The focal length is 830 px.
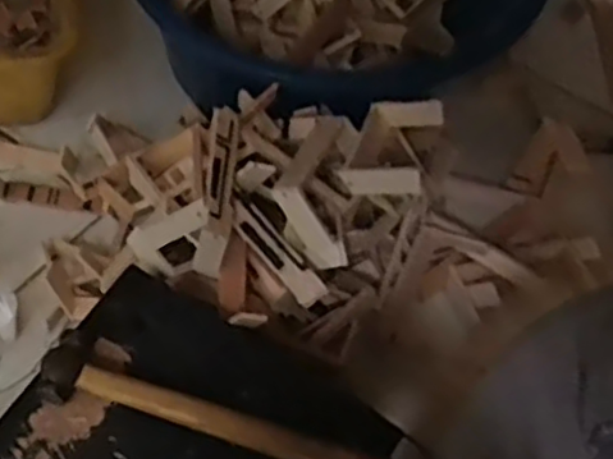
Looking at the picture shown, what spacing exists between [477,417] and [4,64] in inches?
17.63

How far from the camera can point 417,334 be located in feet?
2.344

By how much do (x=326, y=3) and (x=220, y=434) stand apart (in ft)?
1.362

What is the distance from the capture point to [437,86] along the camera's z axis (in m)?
0.888

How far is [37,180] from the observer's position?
718 millimetres

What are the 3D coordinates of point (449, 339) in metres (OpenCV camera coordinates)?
(0.107, 0.091, 0.714)

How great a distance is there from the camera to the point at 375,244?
2.174 feet

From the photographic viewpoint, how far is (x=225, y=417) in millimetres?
480

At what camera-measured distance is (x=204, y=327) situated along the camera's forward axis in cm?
53.9

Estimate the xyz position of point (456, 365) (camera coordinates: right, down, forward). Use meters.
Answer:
(0.112, 0.111, 0.710)

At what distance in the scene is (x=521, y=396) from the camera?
48.2 centimetres

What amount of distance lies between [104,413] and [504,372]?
227 mm

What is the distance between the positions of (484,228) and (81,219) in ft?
1.147

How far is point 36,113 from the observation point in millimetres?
730

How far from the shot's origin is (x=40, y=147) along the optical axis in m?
0.738

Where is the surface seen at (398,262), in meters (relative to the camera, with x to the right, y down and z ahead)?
(0.066, 0.029, 0.701)
